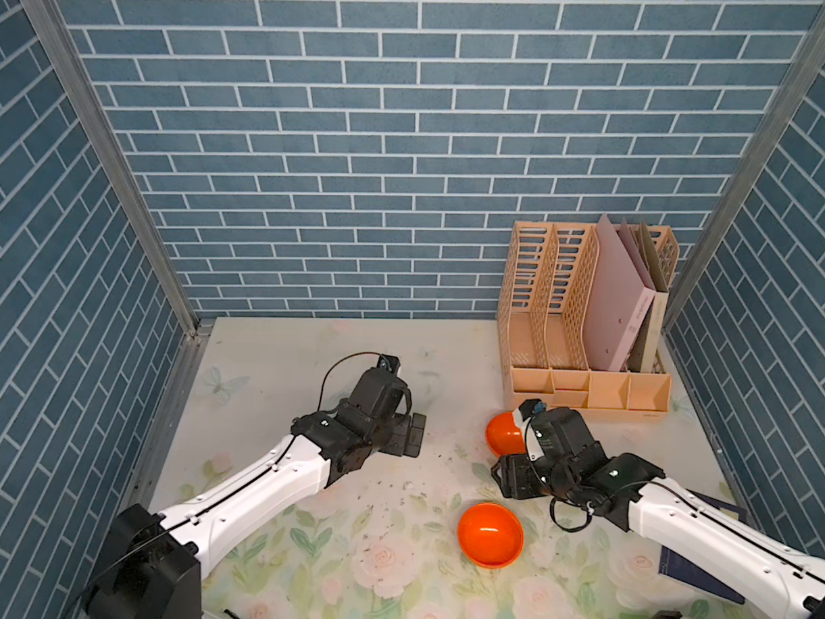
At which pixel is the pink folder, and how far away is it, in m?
(623, 297), 0.895 m
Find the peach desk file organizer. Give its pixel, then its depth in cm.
(667, 246), 104.5 cm
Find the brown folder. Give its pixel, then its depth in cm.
(644, 357), 98.8 cm
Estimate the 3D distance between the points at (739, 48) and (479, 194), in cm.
47.3
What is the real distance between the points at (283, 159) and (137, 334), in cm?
47.3
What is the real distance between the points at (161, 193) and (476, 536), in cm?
90.0
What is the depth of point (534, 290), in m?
1.181
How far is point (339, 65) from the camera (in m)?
0.822
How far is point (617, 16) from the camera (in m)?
0.772
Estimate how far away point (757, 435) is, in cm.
94.7
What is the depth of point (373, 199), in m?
1.011
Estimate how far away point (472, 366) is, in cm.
115.0
